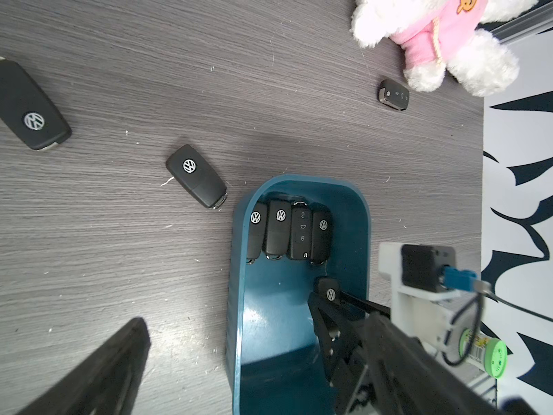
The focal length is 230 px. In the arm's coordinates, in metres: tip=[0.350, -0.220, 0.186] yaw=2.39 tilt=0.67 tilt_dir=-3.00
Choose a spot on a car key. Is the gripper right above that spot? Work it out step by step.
Car key: pixel (13, 95)
Spot straight below the gripper: (181, 256)
Offset right in the picture ≈ -0.131 m
Offset up in the picture ≈ 0.131 m
Picture right, in the arm's axes = (cos(yaw), sin(yaw)) = (cos(2.39), sin(2.39)) = (-0.731, 0.683)
Picture up, in the arm's axes = (-sin(yaw), cos(yaw)) = (-0.683, -0.731)
Move = offset right × picture right + offset up × picture up = -0.131 × (-0.731, 0.683) + 0.131 × (-0.683, -0.731) = (0.006, -0.185) m
Goal = tip + move = (0.350, -0.220) + (0.006, -0.185) = (0.356, -0.405) m
Distance to move = √(0.006² + (-0.185)²) = 0.185 m
Lined up (within 0.02 m)? 0.185 ≥ 0.02, so no
